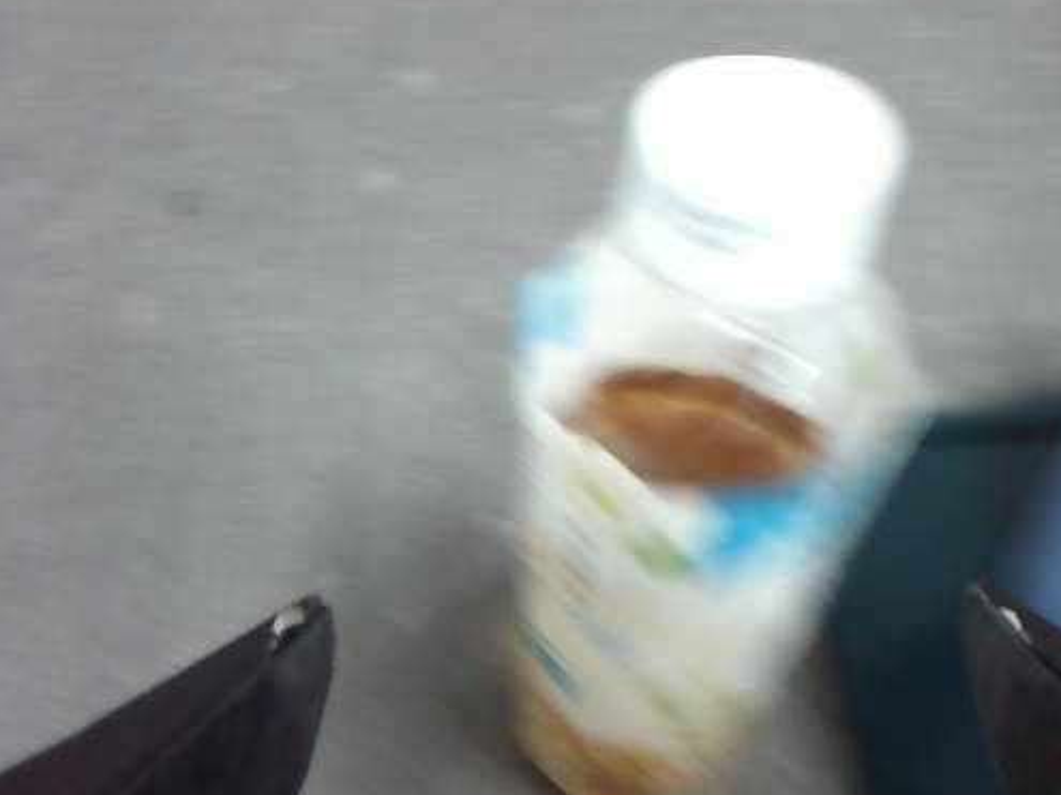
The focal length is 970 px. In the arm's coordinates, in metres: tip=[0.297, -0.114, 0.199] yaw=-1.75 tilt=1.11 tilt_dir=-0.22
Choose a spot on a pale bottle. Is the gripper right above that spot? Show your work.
Pale bottle: at (689, 446)
Where the gripper would land: below the image
Offset right in the image ≈ 0.006 m
Offset up in the image ≈ 0.030 m
Image right, in the arm's axes = (cos(yaw), sin(yaw)) = (cos(-1.75), sin(-1.75)) = (-0.178, -0.984)
Image up, in the arm's axes = (-sin(yaw), cos(yaw)) = (0.984, -0.178)
Move = offset right × image right + offset up × image up = 0.006 × (-0.178, -0.984) + 0.030 × (0.984, -0.178) = (0.028, -0.011) m
New position = tip + move = (0.297, -0.114) + (0.028, -0.011) = (0.325, -0.125) m
Distance to move = √(0.028² + (-0.011)²) = 0.030 m
Lined up (within 0.02 m)? 0.030 ≥ 0.02, so no
